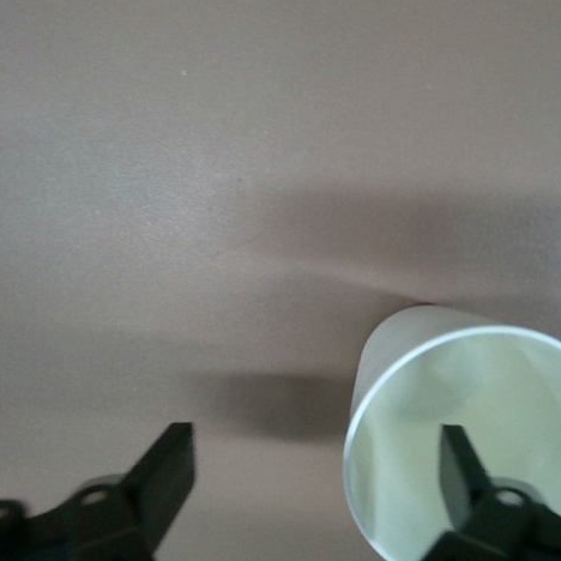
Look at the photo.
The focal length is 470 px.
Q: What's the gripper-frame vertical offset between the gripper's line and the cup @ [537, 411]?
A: up by 1.5 cm
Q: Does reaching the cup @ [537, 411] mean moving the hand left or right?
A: right
